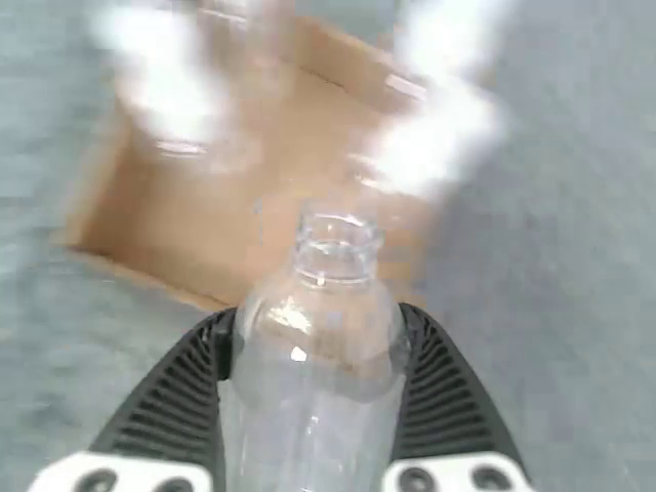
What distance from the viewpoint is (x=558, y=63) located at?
1.030ft

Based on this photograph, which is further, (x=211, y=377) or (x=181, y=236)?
(x=181, y=236)

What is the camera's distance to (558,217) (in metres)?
0.30

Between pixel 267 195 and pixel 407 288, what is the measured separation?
107 mm

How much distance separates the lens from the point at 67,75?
0.874 ft

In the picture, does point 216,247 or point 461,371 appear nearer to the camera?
point 461,371

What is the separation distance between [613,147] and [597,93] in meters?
0.04

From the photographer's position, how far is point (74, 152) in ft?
0.86

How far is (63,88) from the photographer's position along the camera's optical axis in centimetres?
26.5

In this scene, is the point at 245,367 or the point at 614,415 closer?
the point at 245,367

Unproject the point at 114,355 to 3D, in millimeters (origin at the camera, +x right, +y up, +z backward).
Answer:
(-124, -61, -260)

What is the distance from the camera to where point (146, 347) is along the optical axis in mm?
263

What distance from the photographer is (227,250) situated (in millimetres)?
290

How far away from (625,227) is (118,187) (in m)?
0.32

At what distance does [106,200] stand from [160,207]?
0.03 metres

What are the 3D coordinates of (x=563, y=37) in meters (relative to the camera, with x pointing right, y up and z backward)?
(0.155, 0.144, -0.318)

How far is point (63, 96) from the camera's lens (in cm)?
26.5
